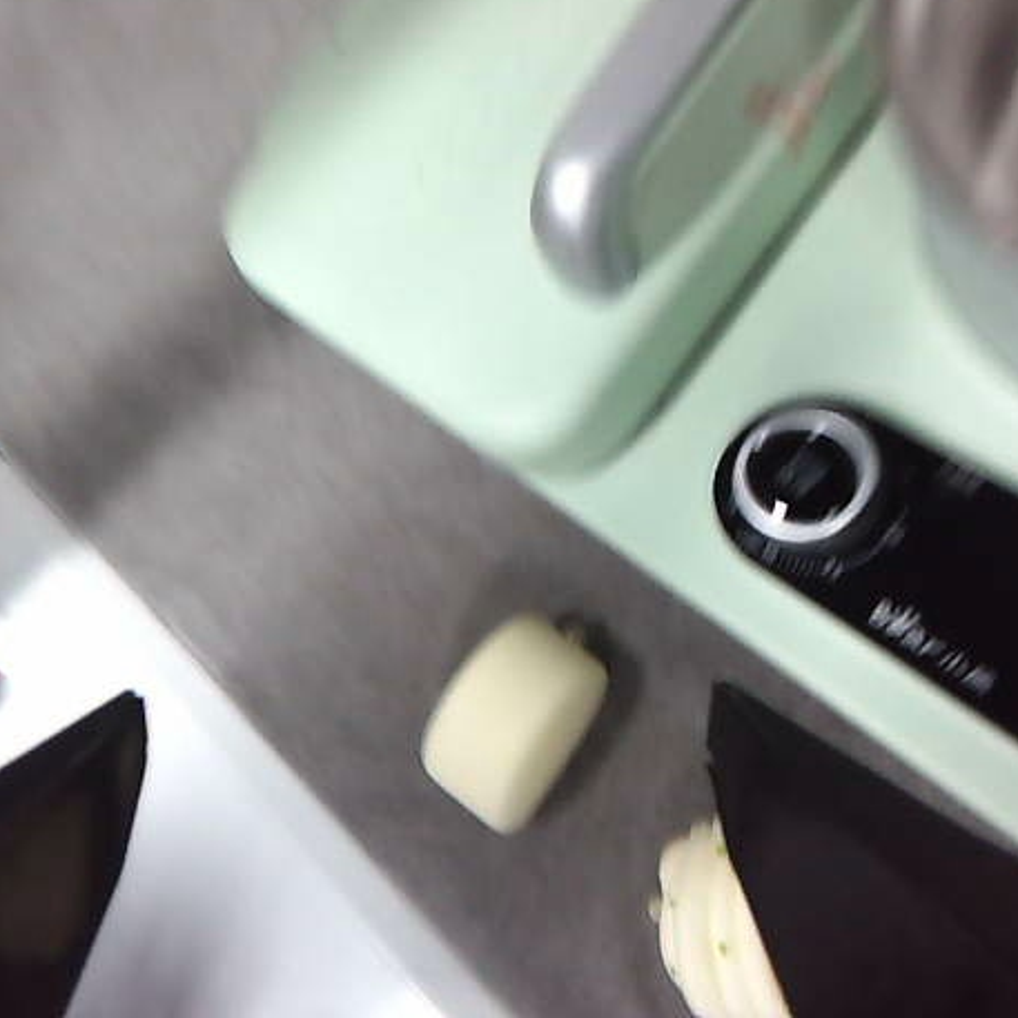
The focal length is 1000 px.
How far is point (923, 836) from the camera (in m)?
0.084
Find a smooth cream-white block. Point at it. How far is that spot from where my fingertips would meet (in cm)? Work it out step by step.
Where the fingertips would meet: at (431, 721), depth ≈ 12.3 cm
Smooth cream-white block: at (522, 700), depth ≈ 30.2 cm
Ahead = object depth − fingertip depth = 30.2 − 12.3 = 17.9 cm
Right of the fingertips ≈ 2.9 cm
Down from the fingertips ≈ 3.7 cm
Straight-line distance = √(ahead² + right² + down²) = √(17.9² + 2.9² + 3.7²) = 18.5 cm
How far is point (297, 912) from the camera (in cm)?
36.7
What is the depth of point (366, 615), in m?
0.383
